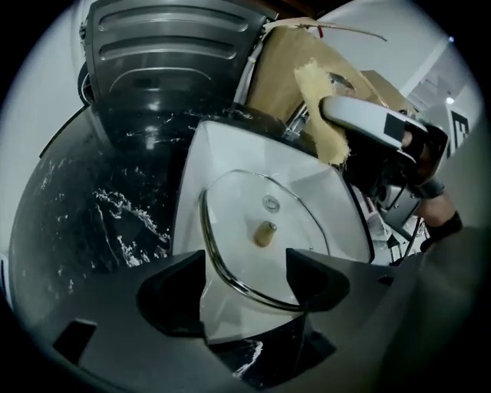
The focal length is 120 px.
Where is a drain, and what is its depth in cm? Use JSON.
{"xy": [270, 203], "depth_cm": 33.5}
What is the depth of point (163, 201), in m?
0.086
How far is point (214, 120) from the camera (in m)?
0.190
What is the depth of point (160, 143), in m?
0.112
